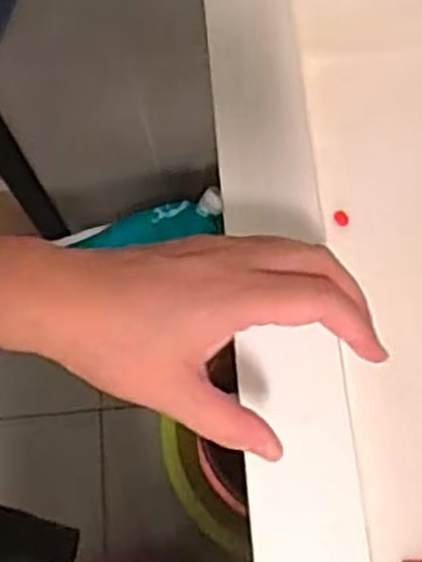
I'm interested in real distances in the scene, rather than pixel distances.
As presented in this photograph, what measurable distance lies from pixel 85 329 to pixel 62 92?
0.74 m

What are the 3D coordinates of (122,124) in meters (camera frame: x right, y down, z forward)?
(-0.120, -0.213, 1.077)

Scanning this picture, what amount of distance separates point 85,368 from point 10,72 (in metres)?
0.73

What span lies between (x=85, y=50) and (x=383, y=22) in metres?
0.43

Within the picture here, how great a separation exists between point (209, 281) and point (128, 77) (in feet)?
2.33

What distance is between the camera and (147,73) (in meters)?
0.99

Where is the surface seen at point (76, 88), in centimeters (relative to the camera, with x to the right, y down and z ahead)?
(-17.5, -25.0, 102.1)

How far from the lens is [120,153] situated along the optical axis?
112.4 cm

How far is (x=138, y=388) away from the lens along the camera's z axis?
35.5 centimetres

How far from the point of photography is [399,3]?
64.0 cm

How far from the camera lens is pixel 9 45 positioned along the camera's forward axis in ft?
3.11

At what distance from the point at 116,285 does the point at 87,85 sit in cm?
72.5

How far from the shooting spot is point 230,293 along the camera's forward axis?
0.35 meters

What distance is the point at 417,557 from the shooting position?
0.57 m

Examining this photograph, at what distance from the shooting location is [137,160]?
1.13m

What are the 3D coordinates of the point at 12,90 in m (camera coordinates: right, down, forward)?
(-0.258, -0.248, 1.025)

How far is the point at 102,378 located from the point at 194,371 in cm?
4.0

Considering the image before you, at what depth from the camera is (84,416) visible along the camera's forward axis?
56.92 inches
